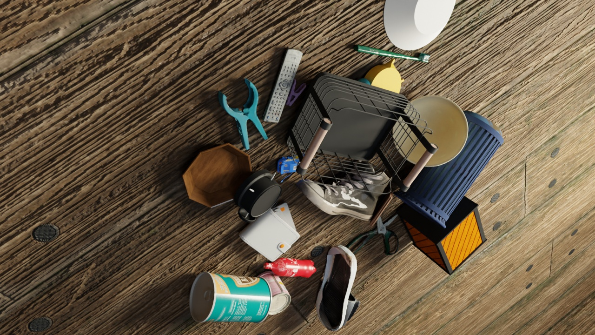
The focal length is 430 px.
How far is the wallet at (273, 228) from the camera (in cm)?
91.4
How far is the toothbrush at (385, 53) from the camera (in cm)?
82.8
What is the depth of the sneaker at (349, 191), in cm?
90.2
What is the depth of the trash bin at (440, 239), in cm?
111.4
